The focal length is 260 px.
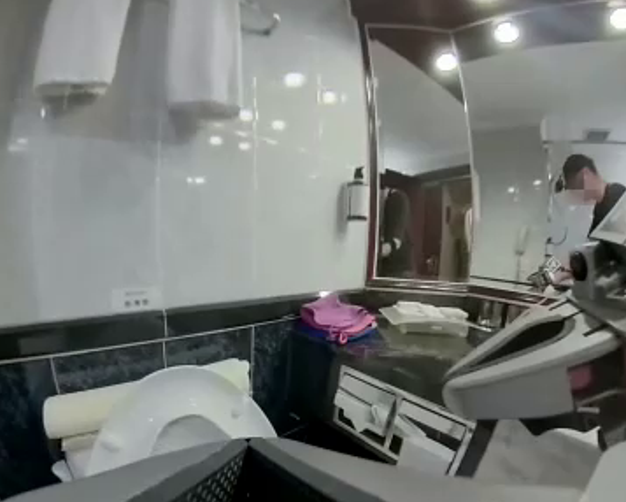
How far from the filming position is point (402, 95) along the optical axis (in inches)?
39.63

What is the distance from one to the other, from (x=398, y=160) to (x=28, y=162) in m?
1.05

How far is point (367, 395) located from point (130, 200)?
635 mm

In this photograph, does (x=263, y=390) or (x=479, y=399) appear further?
(x=263, y=390)

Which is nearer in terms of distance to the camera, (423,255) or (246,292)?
(246,292)

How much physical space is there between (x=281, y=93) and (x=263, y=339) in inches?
25.92

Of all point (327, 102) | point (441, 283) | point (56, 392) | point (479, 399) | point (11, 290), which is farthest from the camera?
point (441, 283)

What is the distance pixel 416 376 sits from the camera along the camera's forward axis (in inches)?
18.71

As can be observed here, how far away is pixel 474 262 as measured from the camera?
38.06 inches

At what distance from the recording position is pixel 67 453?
0.786ft

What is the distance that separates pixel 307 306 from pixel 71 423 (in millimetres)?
617

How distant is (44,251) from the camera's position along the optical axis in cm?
31.7

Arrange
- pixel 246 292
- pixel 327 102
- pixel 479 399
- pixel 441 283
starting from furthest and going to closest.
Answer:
pixel 441 283, pixel 327 102, pixel 246 292, pixel 479 399

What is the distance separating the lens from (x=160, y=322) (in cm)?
46.7

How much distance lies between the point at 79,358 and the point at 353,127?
39.62 inches

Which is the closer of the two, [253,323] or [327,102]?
[253,323]

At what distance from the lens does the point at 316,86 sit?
78.7 centimetres

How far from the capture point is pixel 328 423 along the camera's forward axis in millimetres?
606

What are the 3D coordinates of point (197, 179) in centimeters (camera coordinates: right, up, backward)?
(-23.6, 15.8, -52.8)

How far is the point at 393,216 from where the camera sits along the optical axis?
3.244ft

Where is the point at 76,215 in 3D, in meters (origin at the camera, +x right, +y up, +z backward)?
(-0.407, 0.085, -0.359)

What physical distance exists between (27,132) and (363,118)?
962 mm

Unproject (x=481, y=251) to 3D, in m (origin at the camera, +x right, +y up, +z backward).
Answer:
(0.642, 0.016, -0.992)
